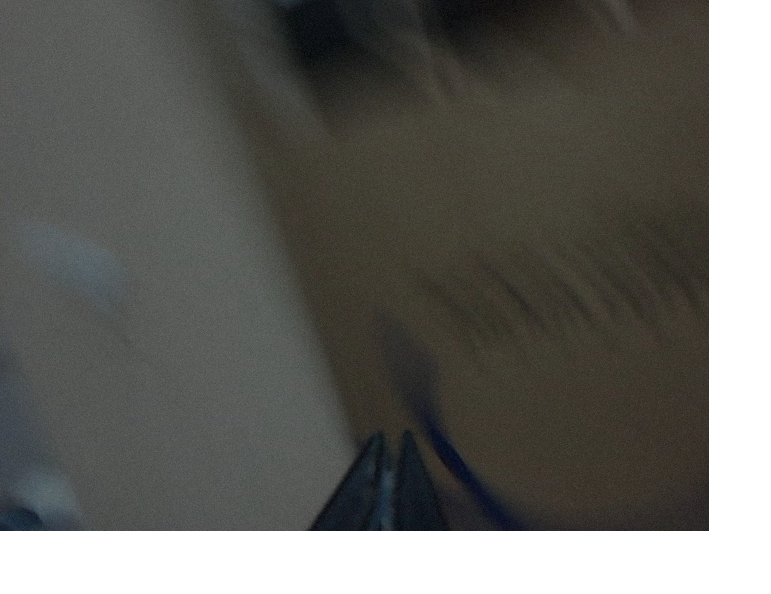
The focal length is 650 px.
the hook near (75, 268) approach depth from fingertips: 0.206 meters
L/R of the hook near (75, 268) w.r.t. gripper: Left
